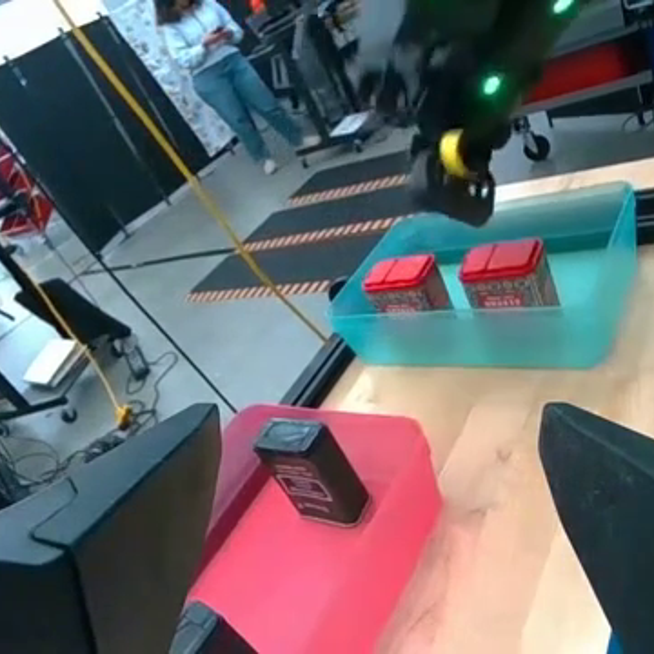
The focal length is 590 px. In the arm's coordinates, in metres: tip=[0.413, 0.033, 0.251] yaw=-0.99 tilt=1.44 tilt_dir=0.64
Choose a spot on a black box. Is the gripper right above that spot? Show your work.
Black box: at (295, 445)
Spot straight below the gripper: below the picture
Gap right in the picture ~ -0.106 m
Gap up in the picture ~ 0.236 m
Picture right, in the arm's axes = (cos(yaw), sin(yaw)) = (cos(-0.99), sin(-0.99)) = (0.549, -0.836)
Picture up, in the arm's axes = (-sin(yaw), cos(yaw)) = (0.836, 0.549)
Move = gap right * picture right + gap up * picture up = -0.106 * (0.549, -0.836) + 0.236 * (0.836, 0.549) = (0.139, 0.218) m
Target = tip + move = (0.413, 0.033) + (0.139, 0.218) = (0.552, 0.251) m
Length of the move = sqrt(0.139**2 + 0.218**2) = 0.259 m
Lined up (within 0.02 m)? 0.259 >= 0.02, so no
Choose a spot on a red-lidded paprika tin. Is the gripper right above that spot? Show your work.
Red-lidded paprika tin: at (505, 275)
Spot straight below the gripper: below the picture
Gap right in the picture ~ 0.079 m
Gap up in the picture ~ 0.357 m
Picture right, in the arm's axes = (cos(yaw), sin(yaw)) = (cos(-0.99), sin(-0.99)) = (0.549, -0.836)
Picture up, in the arm's axes = (-sin(yaw), cos(yaw)) = (0.836, 0.549)
Move = gap right * picture right + gap up * picture up = 0.079 * (0.549, -0.836) + 0.357 * (0.836, 0.549) = (0.342, 0.130) m
Target = tip + move = (0.413, 0.033) + (0.342, 0.130) = (0.755, 0.163) m
Length of the move = sqrt(0.342**2 + 0.130**2) = 0.366 m
Lined up (within 0.02 m)? 0.366 >= 0.02, so no
